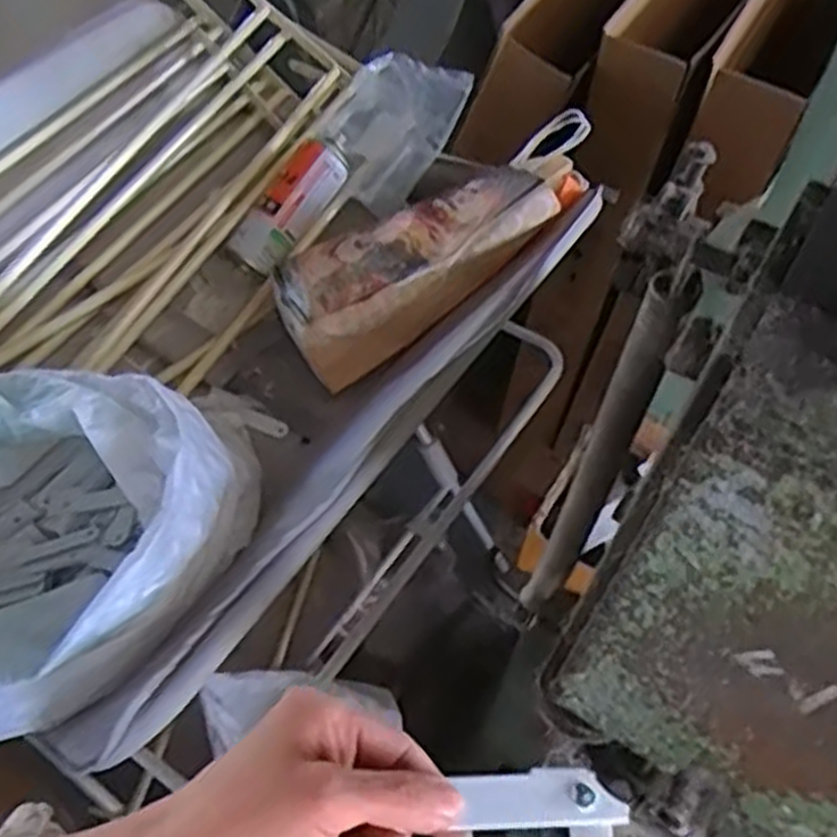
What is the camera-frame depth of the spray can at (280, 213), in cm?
97.6
